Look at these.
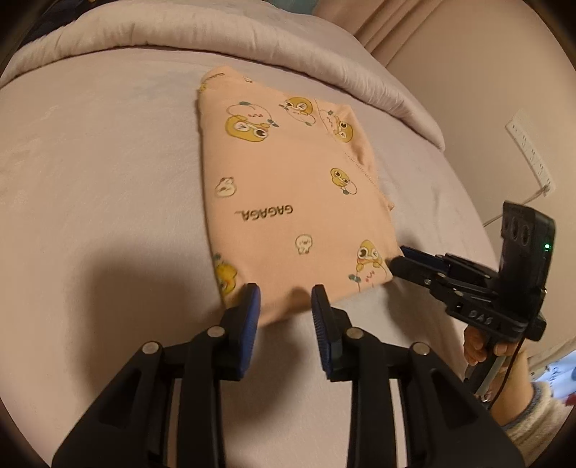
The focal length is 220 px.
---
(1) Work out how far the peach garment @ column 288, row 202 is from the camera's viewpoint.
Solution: Approx. 13.0 cm.
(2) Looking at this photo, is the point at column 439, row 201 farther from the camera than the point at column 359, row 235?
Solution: Yes.
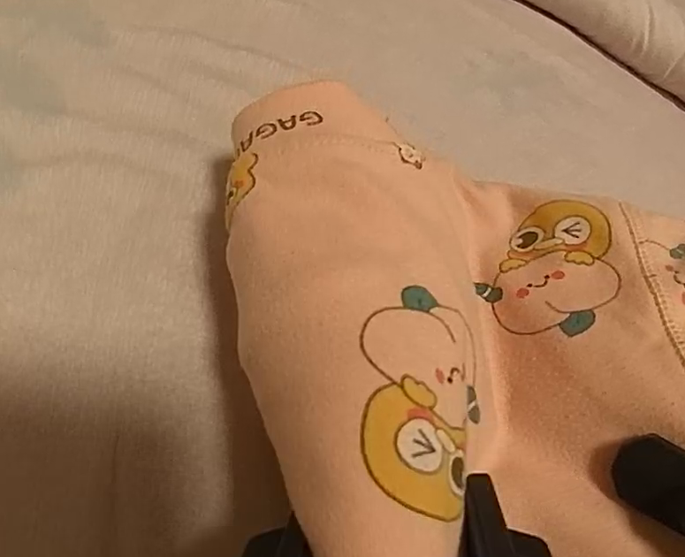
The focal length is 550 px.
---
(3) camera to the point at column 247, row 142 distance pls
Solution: Approx. 13.5 cm.
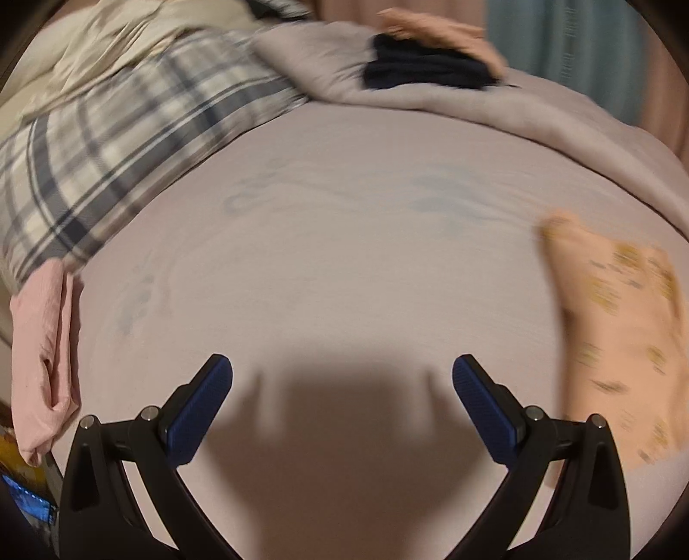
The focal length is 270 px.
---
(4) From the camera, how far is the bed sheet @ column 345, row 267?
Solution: Approx. 18.4 cm.
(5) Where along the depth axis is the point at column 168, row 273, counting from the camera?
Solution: Approx. 19.7 cm.
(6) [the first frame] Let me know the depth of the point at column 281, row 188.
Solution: Approx. 13.2 cm.
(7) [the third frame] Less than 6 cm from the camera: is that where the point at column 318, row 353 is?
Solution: No.
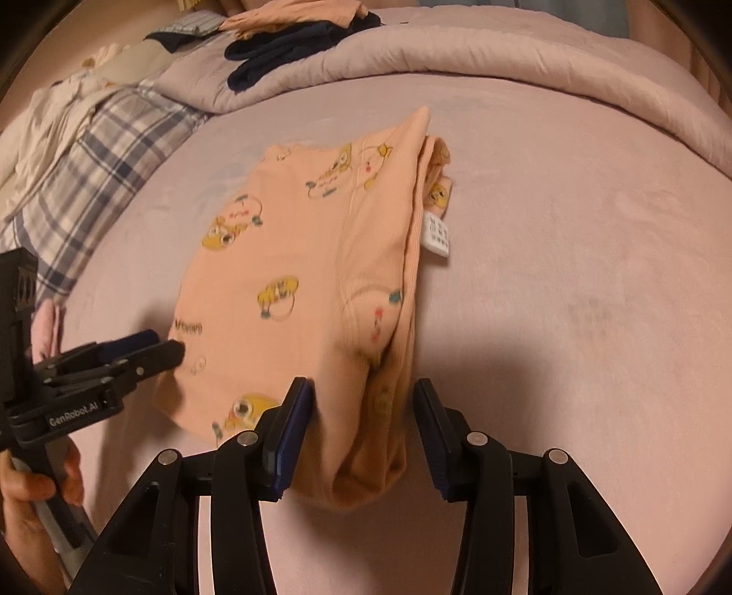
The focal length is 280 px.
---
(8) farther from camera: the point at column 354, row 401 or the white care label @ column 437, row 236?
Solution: The white care label @ column 437, row 236.
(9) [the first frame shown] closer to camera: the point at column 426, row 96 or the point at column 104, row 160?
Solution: The point at column 104, row 160.
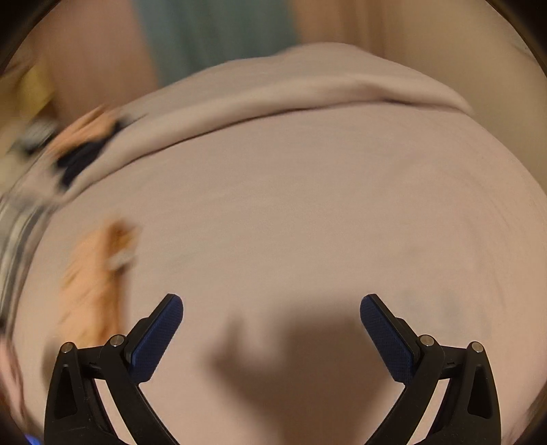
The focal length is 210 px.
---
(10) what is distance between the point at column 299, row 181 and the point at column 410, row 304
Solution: Approx. 21.1 cm.
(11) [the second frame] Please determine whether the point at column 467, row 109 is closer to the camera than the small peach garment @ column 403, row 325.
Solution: No.
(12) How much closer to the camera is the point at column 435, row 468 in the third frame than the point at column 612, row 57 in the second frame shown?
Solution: 28.5 cm.
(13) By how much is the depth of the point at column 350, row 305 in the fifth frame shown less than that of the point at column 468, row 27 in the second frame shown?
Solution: 12.3 cm.
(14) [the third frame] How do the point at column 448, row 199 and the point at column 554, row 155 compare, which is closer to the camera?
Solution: The point at column 448, row 199.
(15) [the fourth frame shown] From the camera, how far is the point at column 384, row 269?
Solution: Approx. 10.2 cm.
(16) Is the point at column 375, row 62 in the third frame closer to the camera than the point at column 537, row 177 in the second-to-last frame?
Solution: No.
